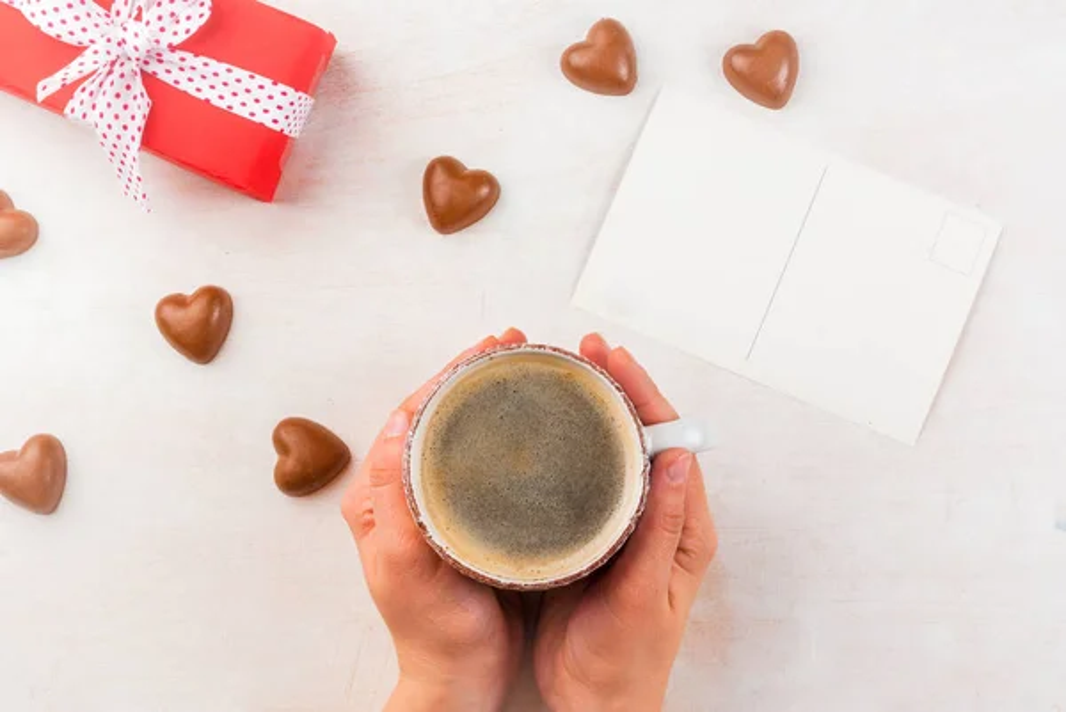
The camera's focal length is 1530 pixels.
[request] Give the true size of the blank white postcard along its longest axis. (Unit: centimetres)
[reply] Approximately 15.9 cm
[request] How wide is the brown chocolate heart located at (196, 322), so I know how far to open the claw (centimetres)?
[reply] Approximately 3.0 cm
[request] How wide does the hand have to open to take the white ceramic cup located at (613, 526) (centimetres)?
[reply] Approximately 10.6 cm
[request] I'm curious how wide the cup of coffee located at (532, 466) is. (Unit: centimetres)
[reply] Approximately 10.6 cm
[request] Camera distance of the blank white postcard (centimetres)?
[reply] Approximately 65.7 cm
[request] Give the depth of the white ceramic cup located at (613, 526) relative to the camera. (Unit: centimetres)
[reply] Approximately 52.5 cm
